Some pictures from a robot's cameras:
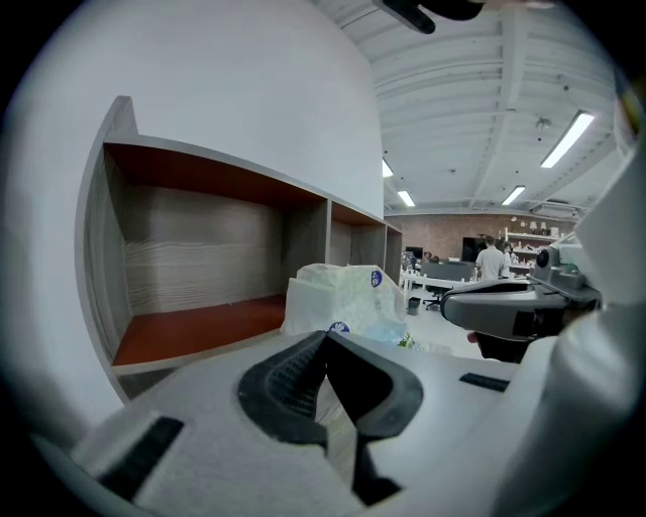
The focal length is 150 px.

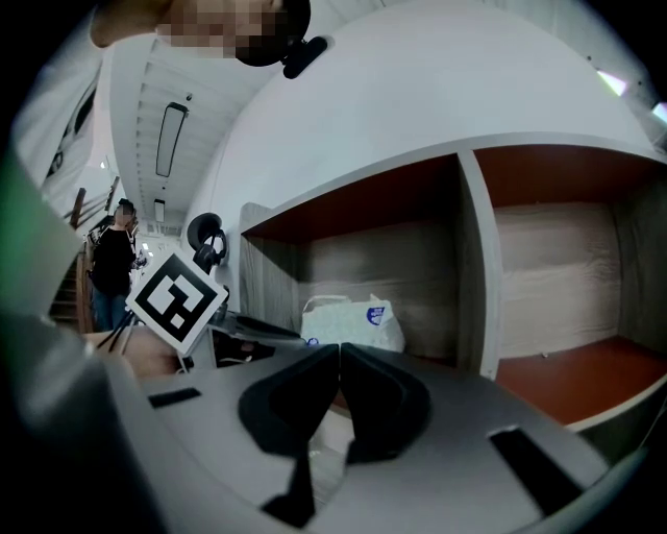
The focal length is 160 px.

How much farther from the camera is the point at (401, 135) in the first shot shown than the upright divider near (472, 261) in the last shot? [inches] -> 64.3 inches.
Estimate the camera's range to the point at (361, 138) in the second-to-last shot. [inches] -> 23.1 inches.
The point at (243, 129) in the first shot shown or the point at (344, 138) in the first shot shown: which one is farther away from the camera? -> The point at (344, 138) in the first shot shown.
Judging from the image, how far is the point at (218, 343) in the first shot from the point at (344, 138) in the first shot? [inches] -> 26.7 inches.
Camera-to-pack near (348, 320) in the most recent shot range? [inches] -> 7.3 inches.
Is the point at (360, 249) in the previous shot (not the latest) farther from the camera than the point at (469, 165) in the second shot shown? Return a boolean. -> True
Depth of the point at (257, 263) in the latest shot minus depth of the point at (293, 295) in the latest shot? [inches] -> -2.4 inches.
